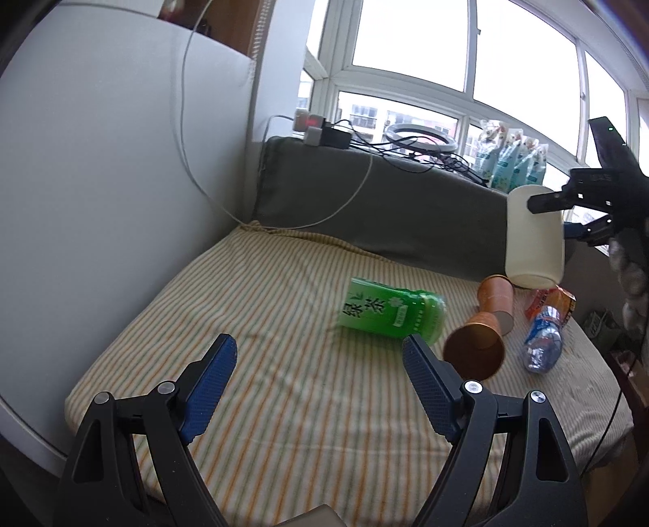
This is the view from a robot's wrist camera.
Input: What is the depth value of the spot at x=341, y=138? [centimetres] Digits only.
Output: 47.2
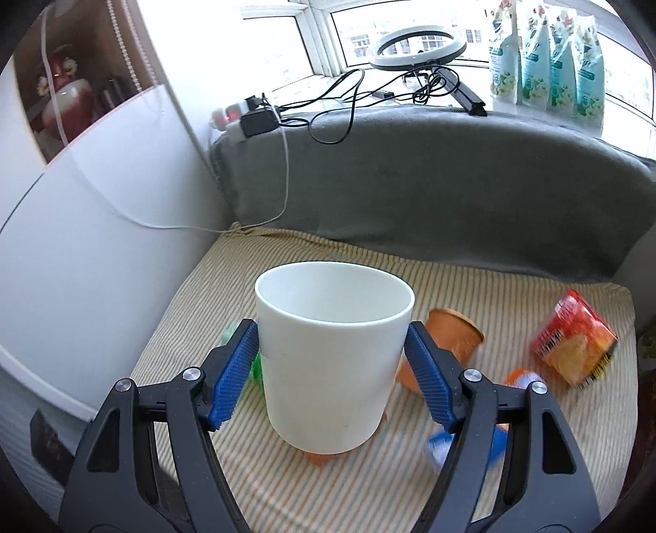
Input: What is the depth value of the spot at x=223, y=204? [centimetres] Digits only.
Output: 58.0
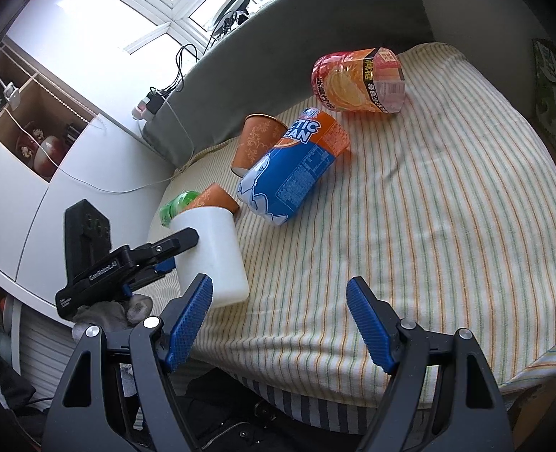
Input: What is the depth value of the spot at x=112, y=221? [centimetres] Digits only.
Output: 54.1
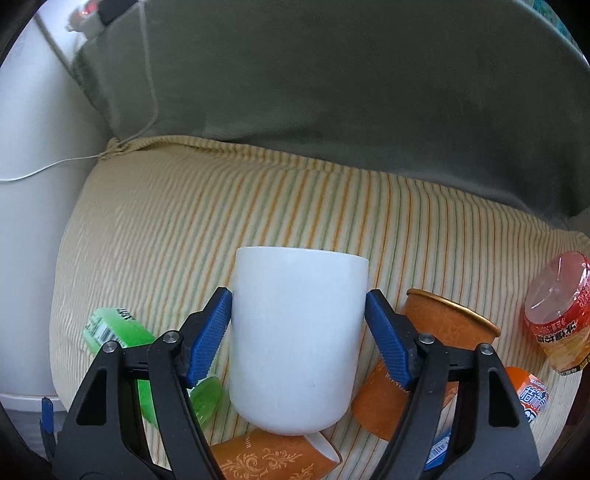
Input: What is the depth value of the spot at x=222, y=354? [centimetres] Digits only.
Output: 15.7
